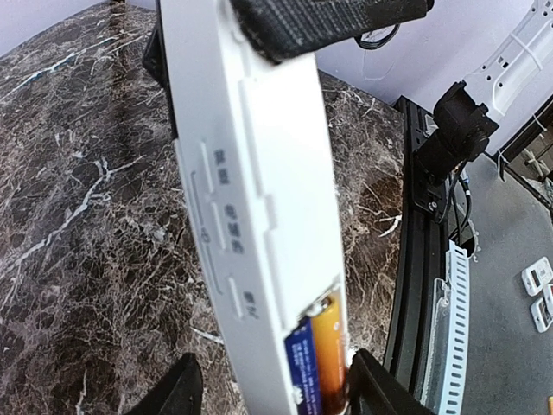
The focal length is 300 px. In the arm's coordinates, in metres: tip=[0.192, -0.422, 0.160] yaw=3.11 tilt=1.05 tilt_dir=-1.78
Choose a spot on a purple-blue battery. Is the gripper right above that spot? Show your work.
Purple-blue battery: at (300, 345)
Where the gripper would land: (276, 366)
Offset right in the image ≈ -0.007 m (measured in the arm's xy plane; from this camera angle, the point appears right of the landing spot)
Offset up in the image ≈ 0.001 m
Image right, in the arm's axes = (cos(yaw), sin(yaw)) = (cos(3.11), sin(3.11)) = (-1.000, 0.032)
Image up, in the arm's axes = (-sin(yaw), cos(yaw)) = (-0.032, -1.000)
Move = offset right × image right + offset up × image up = -0.007 × (-1.000, 0.032) + 0.001 × (-0.032, -1.000) = (0.007, -0.001) m
New position = tip + move = (0.192, -0.422) + (0.007, -0.001) = (0.199, -0.423) m
Length of the move = √(0.007² + (-0.001)²) = 0.007 m
Lined up (within 0.02 m)? 0.007 < 0.02, so yes
